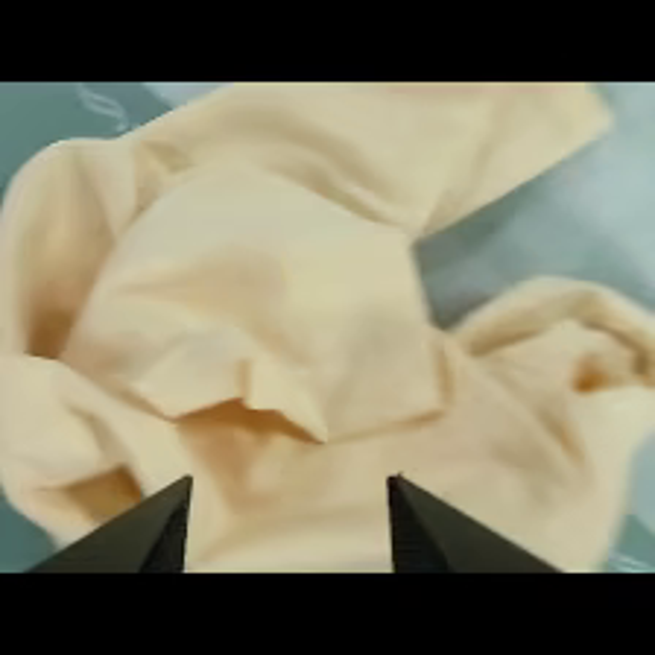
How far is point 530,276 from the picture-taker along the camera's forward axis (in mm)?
310

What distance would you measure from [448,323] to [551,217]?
66mm

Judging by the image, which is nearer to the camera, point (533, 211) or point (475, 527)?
point (475, 527)

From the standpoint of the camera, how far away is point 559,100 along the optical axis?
298 millimetres

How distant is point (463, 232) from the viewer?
1.019ft

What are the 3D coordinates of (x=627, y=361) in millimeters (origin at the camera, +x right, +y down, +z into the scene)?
(154, -1, 302)

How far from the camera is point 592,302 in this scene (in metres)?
0.297

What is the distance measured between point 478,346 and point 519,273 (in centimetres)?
4.0

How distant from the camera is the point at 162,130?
11.46 inches

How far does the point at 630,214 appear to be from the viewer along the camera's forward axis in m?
0.305

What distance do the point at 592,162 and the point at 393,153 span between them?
90mm

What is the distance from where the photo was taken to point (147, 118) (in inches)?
12.29

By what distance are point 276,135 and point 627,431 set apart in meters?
0.207

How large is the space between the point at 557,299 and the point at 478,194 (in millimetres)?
59

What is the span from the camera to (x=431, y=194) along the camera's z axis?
0.993ft

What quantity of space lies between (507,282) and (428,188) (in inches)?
2.24

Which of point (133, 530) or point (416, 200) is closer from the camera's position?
point (133, 530)

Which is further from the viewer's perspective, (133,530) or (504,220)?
(504,220)

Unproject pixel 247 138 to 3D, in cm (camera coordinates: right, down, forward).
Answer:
(-1.7, -10.0, 29.9)

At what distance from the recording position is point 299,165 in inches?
11.83

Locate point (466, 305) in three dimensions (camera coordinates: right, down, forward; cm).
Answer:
(8.5, -2.7, 31.2)
